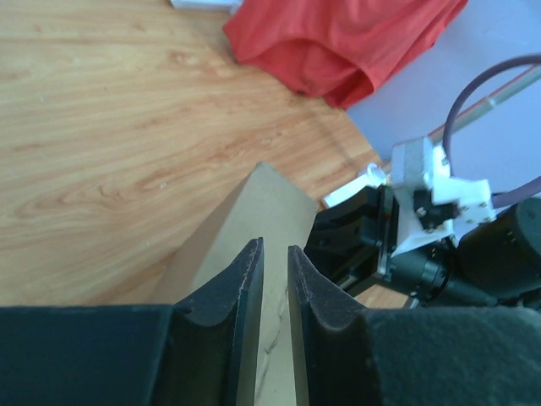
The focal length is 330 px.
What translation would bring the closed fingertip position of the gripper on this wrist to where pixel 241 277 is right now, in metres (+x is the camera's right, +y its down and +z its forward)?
(-0.009, 0.003, -0.051)

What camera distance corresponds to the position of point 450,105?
0.700m

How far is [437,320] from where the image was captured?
3.3 cm

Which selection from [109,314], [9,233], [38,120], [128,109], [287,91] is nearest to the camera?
[109,314]

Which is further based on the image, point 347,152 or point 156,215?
point 347,152

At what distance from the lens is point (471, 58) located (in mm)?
649

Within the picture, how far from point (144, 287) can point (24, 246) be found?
11.3 cm

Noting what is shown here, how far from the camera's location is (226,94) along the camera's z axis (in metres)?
0.563

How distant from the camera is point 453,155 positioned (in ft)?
2.405

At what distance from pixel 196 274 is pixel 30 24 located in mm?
432

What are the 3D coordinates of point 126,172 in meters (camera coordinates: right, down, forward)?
(-0.176, -0.040, 0.388)

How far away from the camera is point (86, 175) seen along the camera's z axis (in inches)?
14.11

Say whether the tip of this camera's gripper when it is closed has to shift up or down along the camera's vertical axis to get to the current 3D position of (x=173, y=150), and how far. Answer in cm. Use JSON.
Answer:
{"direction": "up", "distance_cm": 9.2}

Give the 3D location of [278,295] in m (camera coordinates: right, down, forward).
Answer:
(0.002, 0.056, 0.206)

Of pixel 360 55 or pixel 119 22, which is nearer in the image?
pixel 119 22

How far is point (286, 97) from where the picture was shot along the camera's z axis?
667 mm

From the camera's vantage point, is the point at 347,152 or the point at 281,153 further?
the point at 347,152

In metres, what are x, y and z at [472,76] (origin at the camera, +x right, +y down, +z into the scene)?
(0.396, -0.261, 0.658)

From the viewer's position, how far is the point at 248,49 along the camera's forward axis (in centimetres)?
57.9

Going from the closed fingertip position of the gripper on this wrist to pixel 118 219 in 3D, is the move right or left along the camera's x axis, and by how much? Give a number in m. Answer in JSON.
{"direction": "left", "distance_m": 0.169}

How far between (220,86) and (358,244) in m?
0.426

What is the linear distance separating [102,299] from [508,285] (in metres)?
0.340

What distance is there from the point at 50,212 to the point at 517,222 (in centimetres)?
39.5

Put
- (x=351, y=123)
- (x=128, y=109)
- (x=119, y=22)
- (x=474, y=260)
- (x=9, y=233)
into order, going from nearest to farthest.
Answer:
(x=474, y=260) < (x=9, y=233) < (x=128, y=109) < (x=119, y=22) < (x=351, y=123)

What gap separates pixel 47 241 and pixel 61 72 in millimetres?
224

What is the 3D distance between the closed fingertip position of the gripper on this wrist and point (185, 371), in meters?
0.109

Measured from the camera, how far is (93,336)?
0.105 feet
